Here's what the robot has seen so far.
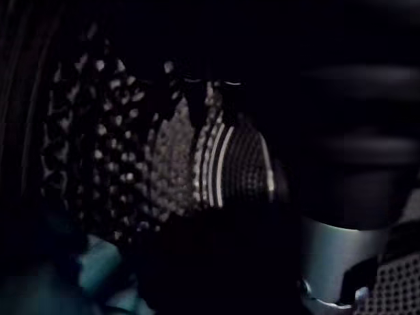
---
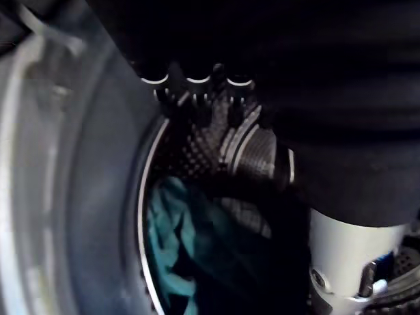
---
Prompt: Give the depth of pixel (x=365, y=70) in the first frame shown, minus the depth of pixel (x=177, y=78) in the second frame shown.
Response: -0.063m

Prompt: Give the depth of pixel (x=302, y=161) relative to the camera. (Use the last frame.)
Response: 0.061m

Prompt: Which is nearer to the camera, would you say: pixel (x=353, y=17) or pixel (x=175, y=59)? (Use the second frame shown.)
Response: Pixel (x=353, y=17)

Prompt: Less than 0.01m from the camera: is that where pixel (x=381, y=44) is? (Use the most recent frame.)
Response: No

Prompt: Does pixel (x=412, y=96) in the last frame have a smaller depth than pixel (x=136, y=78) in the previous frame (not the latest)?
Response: Yes

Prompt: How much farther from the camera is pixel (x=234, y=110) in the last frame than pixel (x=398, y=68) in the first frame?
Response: 0.102m

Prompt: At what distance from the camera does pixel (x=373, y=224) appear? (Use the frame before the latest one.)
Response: 0.063m

